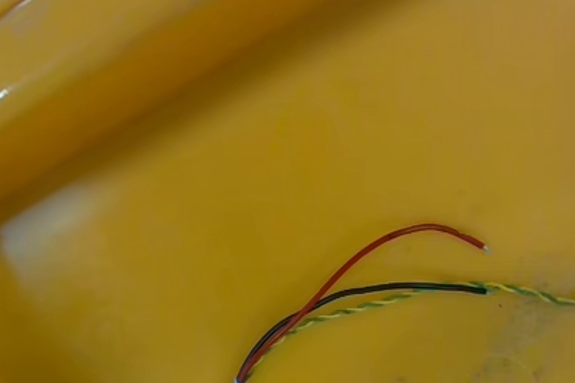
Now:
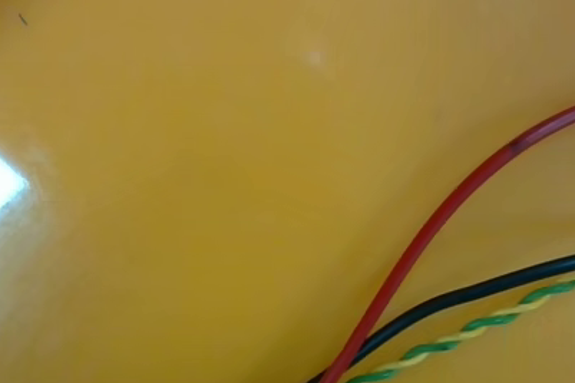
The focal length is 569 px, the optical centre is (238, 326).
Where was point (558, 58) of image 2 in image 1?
[394, 202]
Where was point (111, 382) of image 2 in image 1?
[186, 296]
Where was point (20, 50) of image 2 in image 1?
[185, 155]
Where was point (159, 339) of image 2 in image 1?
[212, 281]
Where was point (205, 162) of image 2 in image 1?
[248, 213]
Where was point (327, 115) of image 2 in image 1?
[300, 205]
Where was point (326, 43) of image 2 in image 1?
[305, 178]
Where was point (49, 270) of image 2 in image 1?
[173, 242]
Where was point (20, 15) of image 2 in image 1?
[189, 142]
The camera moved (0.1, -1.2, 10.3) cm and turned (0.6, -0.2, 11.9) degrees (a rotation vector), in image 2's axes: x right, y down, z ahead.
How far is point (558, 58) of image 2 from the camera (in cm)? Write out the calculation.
Same point in image 1: (394, 202)
Lens distortion: small
Corrected for the turn = (394, 202) rotated by (-0.6, 0.2, -11.9) degrees = (367, 178)
Disparity in x = 367 - 558 = -191 px
Pixels from centre = 367 - 238 = 129 px
Depth = (focal length * move right - pixels from centre * move ahead) / disparity = (569 * 0.1 - 129 * 10.3) / (-191) = (56.9 - 1328.7) / (-191) = -1271.8 / (-191) = 6.7 cm
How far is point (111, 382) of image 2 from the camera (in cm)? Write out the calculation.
Same point in image 1: (186, 296)
Lens distortion: small
Corrected for the turn = (186, 296) rotated by (-0.6, 0.2, -11.9) degrees = (184, 313)
Disparity in x = 184 - 111 = 73 px
Pixels from centre = 184 - 238 = -54 px
Depth = (focal length * move right - pixels from centre * move ahead) / disparity = (569 * 0.1 - (-54) * 10.3) / 73 = (56.9 - (-556.2)) / 73 = 613.1 / 73 = 8.4 cm
